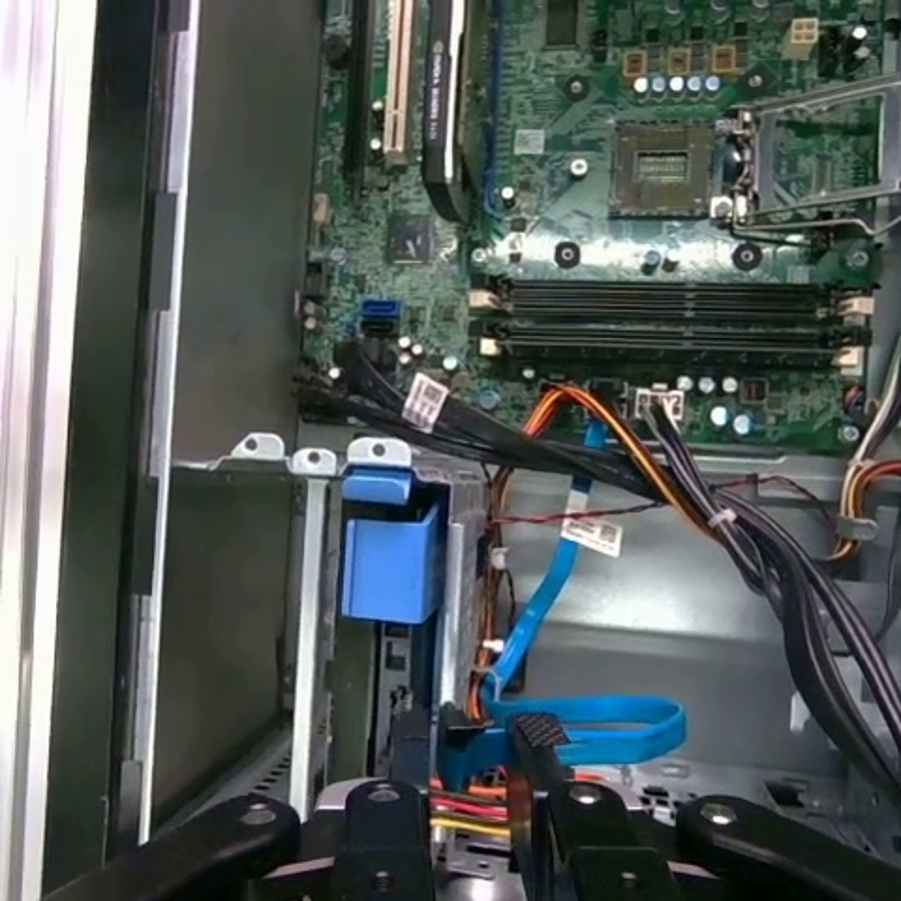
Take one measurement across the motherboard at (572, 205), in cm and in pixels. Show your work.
Real size ≈ 24.3 cm
Edges: (317, 183), (881, 232)
Apparent size = √((881 - 317)² + (232 - 183)²) = 566 px
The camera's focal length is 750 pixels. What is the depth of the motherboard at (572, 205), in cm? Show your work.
Depth = focal length × real size / apparent size = 750 × 24.3 / 566 = 32.2 cm
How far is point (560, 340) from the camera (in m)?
0.32
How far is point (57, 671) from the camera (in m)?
0.20
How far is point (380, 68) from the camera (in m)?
0.34
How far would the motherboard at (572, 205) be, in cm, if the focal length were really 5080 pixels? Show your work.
Depth = focal length × real size / apparent size = 5080 × 24.3 / 566 = 218.1 cm
